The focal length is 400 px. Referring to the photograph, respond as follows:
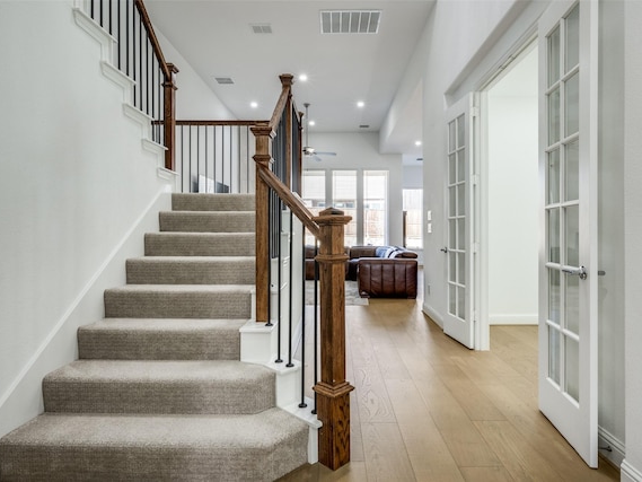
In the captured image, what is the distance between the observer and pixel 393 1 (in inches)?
179

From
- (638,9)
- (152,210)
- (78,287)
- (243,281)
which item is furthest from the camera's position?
(152,210)

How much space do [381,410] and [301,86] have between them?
20.1 feet

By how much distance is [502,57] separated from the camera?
2935mm

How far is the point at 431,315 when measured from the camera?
4.71 metres

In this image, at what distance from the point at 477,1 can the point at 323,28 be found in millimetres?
2457

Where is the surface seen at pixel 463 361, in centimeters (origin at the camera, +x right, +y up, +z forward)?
(115, -97, 317)

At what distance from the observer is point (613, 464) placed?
175cm

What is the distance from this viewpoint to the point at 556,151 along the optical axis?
2.17 metres

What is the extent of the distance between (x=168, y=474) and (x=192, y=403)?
1.07 feet

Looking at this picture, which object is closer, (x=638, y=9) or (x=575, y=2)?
(x=638, y=9)

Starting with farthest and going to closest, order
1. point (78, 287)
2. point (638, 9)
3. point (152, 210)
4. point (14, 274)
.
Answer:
point (152, 210) → point (78, 287) → point (14, 274) → point (638, 9)

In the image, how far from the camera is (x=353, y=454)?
1.87 metres

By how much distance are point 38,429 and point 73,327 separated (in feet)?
1.98

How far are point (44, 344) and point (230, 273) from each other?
1.12 metres

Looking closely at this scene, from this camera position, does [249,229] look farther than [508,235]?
No

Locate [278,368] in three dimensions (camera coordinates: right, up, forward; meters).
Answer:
(-0.22, -0.66, 2.06)

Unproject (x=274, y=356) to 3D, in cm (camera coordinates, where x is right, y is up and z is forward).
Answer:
(-26, -65, 225)

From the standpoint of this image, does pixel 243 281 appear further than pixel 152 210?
No

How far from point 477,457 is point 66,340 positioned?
221 cm

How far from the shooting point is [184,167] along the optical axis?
253 inches

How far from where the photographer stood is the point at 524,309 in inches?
176

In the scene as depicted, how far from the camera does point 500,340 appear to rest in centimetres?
382
